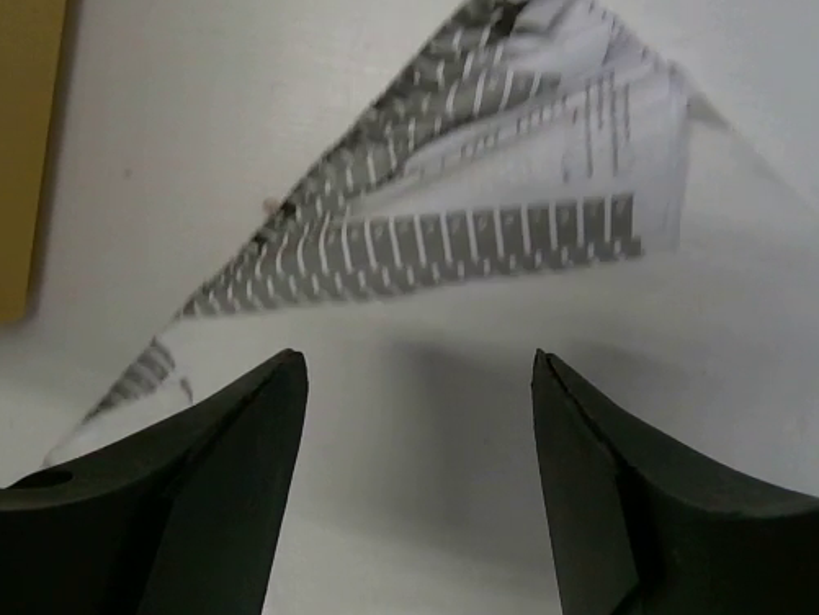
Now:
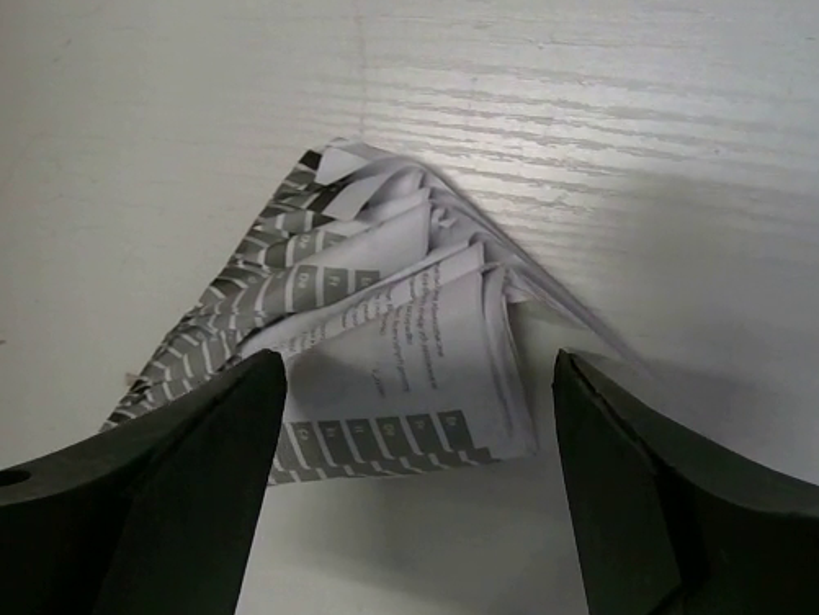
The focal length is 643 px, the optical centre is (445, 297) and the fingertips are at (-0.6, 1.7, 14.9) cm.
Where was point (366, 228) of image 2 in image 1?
[551, 41]
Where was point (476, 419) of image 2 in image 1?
[642, 204]
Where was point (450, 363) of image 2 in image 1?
[634, 149]
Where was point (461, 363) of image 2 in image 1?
[644, 149]
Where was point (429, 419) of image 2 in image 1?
[602, 204]
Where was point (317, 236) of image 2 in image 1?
[496, 52]
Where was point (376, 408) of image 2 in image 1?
[559, 193]
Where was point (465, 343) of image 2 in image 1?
[651, 128]
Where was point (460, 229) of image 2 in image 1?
[633, 43]
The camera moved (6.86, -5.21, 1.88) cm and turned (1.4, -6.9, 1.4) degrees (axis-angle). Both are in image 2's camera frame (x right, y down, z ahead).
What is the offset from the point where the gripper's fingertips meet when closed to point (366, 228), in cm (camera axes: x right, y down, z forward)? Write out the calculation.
Same point in image 1: (551, 41)
Lens distortion: small
Without the rotation = (551, 41) rotated by (-1.4, 6.9, -1.4) degrees = (625, 49)
Shift in x = 625 - 366 = 259 px
Pixels from centre = 625 - 445 = 180 px
Depth = (focal length * move right - pixels from centre * move ahead) / shift = (643 * 6.86 - 180 * 1.88) / 259 = (4410.98 - 338.4) / 259 = 4072.58 / 259 = 15.7 cm
Right of the camera = (x - centre x) * depth / focal length = (366 - 445) * 15.7 / 643 = -1.9 cm
Down from the camera = (y - centre y) * depth / focal length = (228 - 297) * 15.7 / 643 = -1.7 cm
Offset = (right, down, depth) - fingertips = (-1.9, -1.7, 15.7) - (-0.6, 1.7, 14.9) = (-1.3, -3.4, 0.8) cm
If I closed now, would that point be between the fingertips? no
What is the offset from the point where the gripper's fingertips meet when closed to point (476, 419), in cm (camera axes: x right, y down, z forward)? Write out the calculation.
Same point in image 1: (642, 204)
Lens distortion: small
Without the rotation = (642, 204) rotated by (-1.4, 6.9, -1.4) degrees = (727, 210)
Shift in x = 727 - 476 = 251 px
Pixels from centre = 727 - 445 = 282 px
Depth = (focal length * move right - pixels from centre * move ahead) / shift = (643 * 6.86 - 282 * 1.88) / 251 = (4410.98 - 530.16) / 251 = 3880.82 / 251 = 15.5 cm
Right of the camera = (x - centre x) * depth / focal length = (476 - 445) * 15.5 / 643 = 0.7 cm
Down from the camera = (y - centre y) * depth / focal length = (419 - 297) * 15.5 / 643 = 2.9 cm
Offset = (right, down, depth) - fingertips = (0.7, 2.9, 15.5) - (-0.6, 1.7, 14.9) = (1.3, 1.2, 0.6) cm
If I closed now, would that point be between the fingertips? maybe
